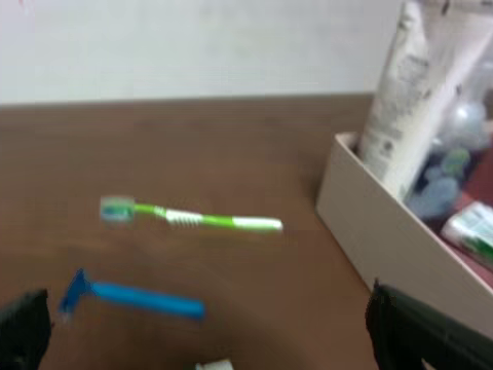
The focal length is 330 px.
(1) In standard image pixel coordinates, would the check x(the tube at <447, 29>) > x(the toothbrush at <120, 209>) pass?
Solution: yes
(2) Suppose the photo is turned upside down. Does the toothbrush at <120, 209> end up nearer the bottom than the tube at <447, 29>?
Solution: no
(3) After rotating the image 180 degrees, is the toothbrush at <120, 209> on the left or right of the tube at <447, 29>?
Solution: right
(4) If the camera may only move in a straight line, which of the tube at <447, 29> or the toothbrush at <120, 209> is the shorter trip to bump?
Solution: the tube
(5) Which of the tube at <447, 29> or the toothbrush at <120, 209> could the wrist camera touch with a longer straight move?
Solution: the toothbrush
